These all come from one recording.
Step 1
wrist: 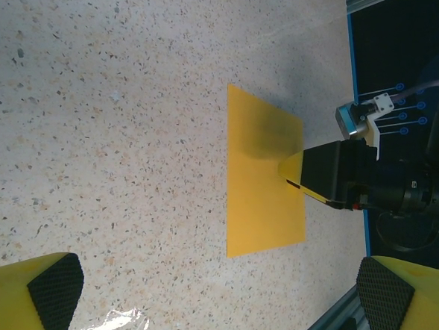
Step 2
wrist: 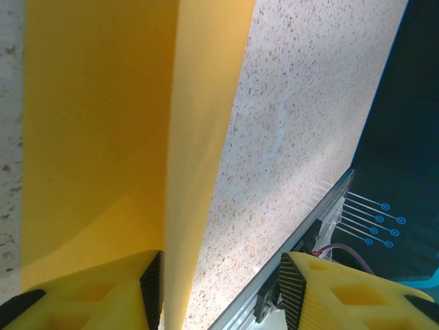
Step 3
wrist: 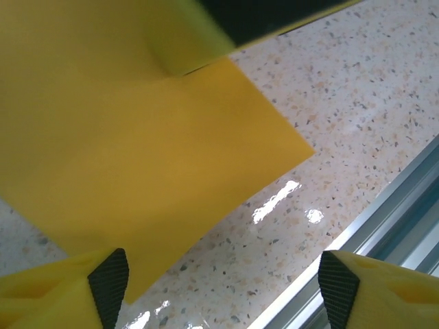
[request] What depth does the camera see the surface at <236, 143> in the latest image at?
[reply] Approximately 12.9 centimeters.
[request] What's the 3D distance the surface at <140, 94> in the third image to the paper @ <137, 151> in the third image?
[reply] It comes to 2.5 centimeters.
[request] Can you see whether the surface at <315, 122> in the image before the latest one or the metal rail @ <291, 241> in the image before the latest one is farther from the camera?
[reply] The metal rail @ <291, 241> in the image before the latest one is the more distant one.
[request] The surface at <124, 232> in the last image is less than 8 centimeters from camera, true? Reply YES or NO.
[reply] NO.
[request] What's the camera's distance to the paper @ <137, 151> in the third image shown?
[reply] 11.8 centimeters from the camera.
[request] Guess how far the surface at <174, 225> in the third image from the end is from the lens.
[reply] Maybe 25.1 centimeters.
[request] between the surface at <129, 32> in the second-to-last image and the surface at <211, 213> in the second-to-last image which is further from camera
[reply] The surface at <211, 213> in the second-to-last image is farther.
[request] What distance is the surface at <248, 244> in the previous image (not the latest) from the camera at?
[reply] Its depth is about 24.8 centimeters.
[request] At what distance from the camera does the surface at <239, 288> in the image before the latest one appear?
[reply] I'd say 27.3 centimeters.
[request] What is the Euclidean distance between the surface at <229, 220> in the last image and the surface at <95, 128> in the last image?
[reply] 7.3 centimeters
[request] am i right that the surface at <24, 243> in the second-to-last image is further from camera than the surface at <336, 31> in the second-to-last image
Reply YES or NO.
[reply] NO.
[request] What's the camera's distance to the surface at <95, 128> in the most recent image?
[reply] Somewhere near 11.4 centimeters.
